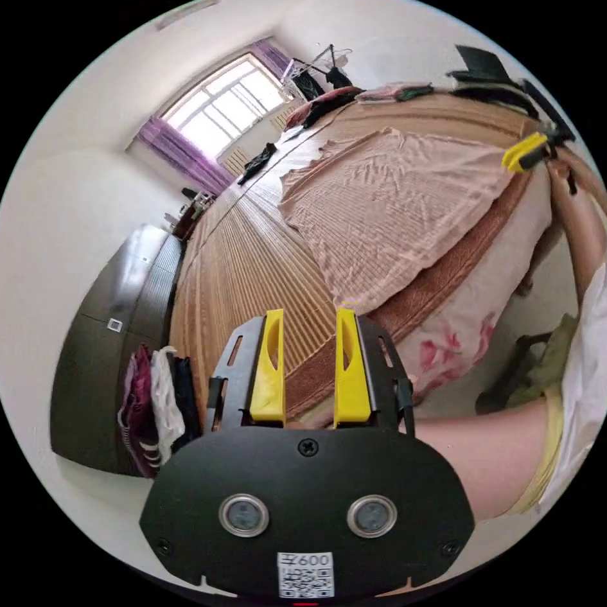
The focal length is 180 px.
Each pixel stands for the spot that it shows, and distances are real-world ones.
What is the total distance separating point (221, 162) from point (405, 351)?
5103 millimetres

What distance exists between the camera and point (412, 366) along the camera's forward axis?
0.23 meters

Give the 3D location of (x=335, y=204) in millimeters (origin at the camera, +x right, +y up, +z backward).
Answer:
(83, 260, -433)

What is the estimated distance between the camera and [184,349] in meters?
0.71

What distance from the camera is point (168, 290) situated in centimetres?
137.3

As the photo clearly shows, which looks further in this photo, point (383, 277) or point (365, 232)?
point (365, 232)

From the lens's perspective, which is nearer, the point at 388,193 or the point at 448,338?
the point at 448,338

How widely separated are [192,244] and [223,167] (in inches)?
127.93

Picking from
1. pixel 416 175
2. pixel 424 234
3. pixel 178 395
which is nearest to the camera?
pixel 424 234

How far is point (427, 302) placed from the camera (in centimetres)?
22.1

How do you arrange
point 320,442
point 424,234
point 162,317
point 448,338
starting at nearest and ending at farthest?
point 320,442 < point 448,338 < point 424,234 < point 162,317

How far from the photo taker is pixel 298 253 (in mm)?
448

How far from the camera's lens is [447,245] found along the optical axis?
22.4 cm

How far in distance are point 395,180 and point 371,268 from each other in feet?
0.83

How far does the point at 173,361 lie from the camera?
1.750 ft

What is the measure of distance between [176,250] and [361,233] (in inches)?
90.68

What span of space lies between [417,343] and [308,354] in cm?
17.8

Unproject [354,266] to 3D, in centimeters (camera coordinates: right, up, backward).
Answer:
(9.4, 6.9, -32.4)

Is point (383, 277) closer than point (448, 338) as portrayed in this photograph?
No

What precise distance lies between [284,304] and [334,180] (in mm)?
422

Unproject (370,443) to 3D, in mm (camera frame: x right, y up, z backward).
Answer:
(21, -44, -45)

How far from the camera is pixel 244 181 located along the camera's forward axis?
126.4cm

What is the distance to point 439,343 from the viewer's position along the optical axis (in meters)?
0.22
